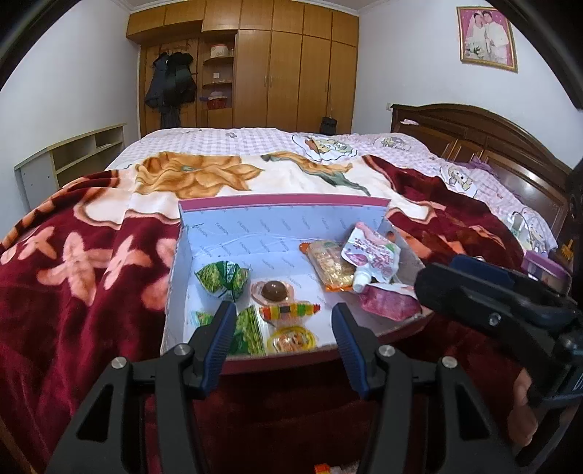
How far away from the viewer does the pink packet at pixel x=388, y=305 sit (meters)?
It's about 0.185 meters away.
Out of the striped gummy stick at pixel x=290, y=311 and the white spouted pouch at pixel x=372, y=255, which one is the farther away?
The white spouted pouch is further.
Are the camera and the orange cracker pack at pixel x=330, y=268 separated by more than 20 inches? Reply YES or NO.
NO
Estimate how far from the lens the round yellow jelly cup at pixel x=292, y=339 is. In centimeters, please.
Maybe 19.3 centimeters.
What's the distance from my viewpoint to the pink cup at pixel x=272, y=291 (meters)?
Roughly 0.241 meters from the viewpoint.
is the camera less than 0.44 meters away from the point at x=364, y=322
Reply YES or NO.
YES
